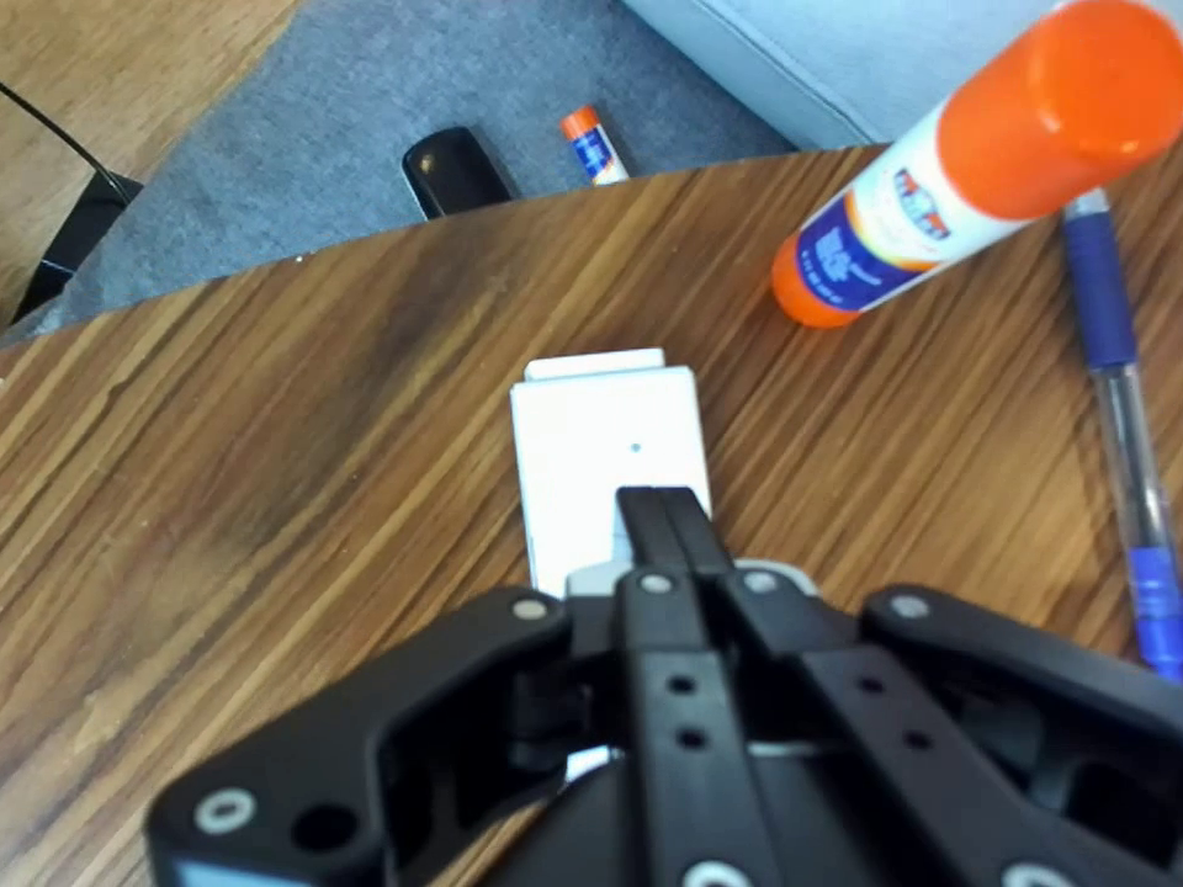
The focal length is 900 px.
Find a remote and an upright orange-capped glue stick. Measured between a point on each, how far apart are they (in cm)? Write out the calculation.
Remote: pixel (598, 433), depth ≈ 21.0 cm
Upright orange-capped glue stick: pixel (881, 233), depth ≈ 18.1 cm
Difference across the image ≈ 6.6 cm
Depth difference = 21.0 - 18.1 = 2.9 cm
Total distance = √(difference across the image² + depth difference²) = √(6.6² + 2.9²) = 7.2 cm
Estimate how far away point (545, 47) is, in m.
0.728
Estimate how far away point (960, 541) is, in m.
0.227
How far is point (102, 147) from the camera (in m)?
1.233
